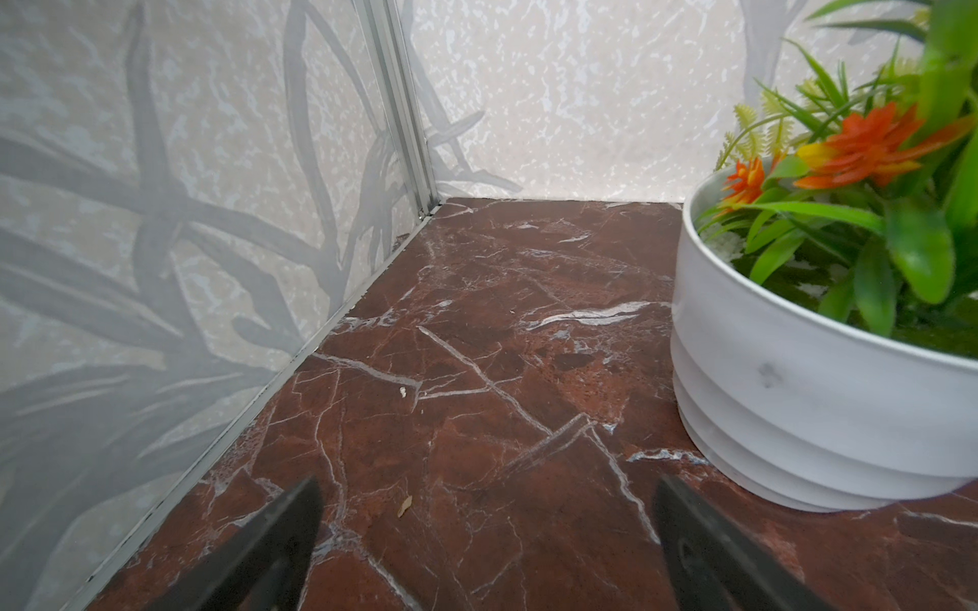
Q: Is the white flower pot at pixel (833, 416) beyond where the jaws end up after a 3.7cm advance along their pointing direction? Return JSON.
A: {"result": false}
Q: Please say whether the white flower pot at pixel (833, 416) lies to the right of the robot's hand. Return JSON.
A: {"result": true}
